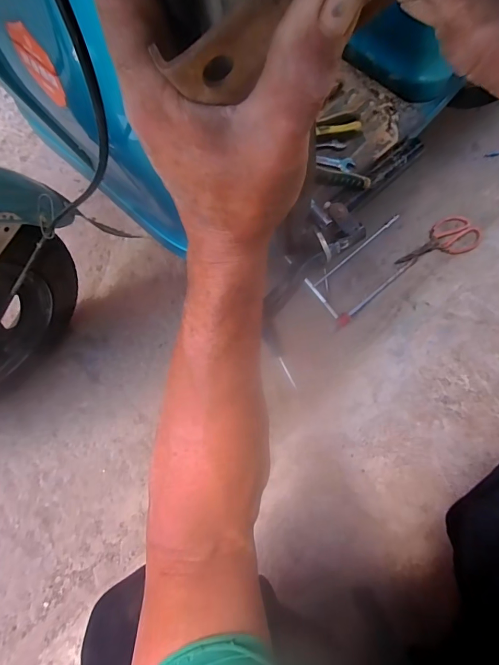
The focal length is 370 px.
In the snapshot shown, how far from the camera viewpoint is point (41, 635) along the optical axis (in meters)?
0.661

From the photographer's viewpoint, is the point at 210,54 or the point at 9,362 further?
the point at 9,362

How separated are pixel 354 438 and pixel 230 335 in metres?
0.541

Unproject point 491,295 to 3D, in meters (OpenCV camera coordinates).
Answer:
(0.526, -0.079, 0.798)

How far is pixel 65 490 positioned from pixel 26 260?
46.5 cm

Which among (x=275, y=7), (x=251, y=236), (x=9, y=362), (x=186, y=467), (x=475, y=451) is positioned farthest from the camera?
(x=9, y=362)

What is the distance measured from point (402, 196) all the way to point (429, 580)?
806 mm

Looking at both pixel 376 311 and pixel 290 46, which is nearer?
pixel 290 46

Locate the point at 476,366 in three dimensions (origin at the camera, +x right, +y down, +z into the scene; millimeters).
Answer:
(450, 69, 728)

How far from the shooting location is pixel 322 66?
0.421 ft

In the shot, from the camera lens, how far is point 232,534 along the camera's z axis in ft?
0.907

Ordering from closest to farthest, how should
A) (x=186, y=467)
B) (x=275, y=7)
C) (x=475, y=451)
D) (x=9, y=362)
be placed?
(x=275, y=7)
(x=186, y=467)
(x=475, y=451)
(x=9, y=362)

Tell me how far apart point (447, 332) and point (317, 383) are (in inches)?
11.43

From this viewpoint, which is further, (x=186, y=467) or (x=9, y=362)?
(x=9, y=362)

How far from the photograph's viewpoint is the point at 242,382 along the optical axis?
9.84 inches

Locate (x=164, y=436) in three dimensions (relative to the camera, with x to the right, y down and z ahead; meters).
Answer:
(-0.060, 0.074, 0.262)

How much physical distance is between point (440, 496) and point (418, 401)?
0.167 m

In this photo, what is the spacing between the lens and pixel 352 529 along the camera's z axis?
2.056ft

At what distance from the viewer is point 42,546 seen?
70.8 cm

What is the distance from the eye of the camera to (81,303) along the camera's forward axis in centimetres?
82.4

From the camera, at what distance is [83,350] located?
2.645 ft

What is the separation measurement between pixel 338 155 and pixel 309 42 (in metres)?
0.520

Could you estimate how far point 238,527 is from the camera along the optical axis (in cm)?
27.8
